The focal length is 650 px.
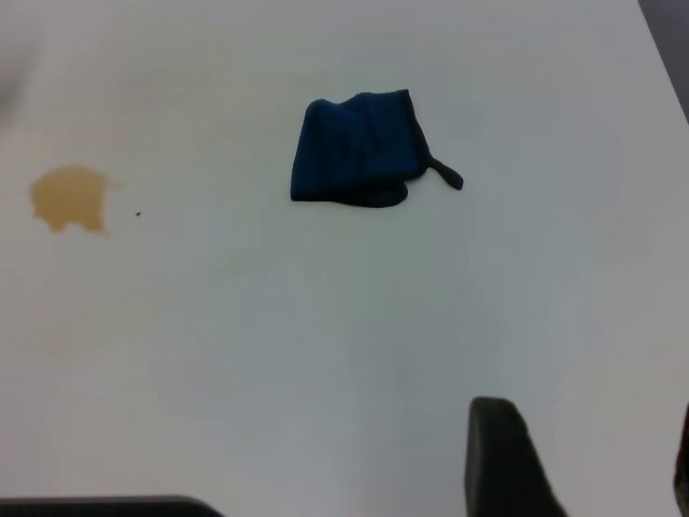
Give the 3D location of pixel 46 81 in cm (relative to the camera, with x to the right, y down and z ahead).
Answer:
(-30.0, -18.8, 68.0)

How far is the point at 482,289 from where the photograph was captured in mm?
535

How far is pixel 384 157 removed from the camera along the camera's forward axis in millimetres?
598

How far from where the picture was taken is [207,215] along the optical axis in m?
0.583

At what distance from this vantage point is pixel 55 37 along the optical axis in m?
0.717

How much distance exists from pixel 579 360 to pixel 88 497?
36.9cm

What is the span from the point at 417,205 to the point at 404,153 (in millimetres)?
54

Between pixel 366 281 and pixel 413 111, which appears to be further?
pixel 413 111

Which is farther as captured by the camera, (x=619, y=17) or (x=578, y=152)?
(x=619, y=17)

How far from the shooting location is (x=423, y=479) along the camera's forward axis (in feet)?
1.493

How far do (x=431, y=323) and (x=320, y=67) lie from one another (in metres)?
0.314

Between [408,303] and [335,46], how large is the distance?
1.043 ft

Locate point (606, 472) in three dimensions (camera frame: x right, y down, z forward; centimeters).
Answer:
(18.4, 14.4, 45.5)

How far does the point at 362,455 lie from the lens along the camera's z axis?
465 mm

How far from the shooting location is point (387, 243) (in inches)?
22.13

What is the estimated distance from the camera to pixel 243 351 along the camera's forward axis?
512mm

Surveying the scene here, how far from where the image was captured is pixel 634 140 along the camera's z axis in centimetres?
61.8

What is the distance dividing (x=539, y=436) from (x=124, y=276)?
13.86 inches

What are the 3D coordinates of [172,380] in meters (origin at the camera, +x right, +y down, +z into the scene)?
(-0.126, 0.089, 0.500)

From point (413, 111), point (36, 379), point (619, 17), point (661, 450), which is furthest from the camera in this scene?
point (619, 17)

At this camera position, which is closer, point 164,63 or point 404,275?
point 404,275

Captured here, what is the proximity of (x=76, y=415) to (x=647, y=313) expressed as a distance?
44.3cm

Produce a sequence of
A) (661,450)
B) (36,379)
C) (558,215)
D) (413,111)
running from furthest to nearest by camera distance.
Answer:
(413,111), (558,215), (36,379), (661,450)
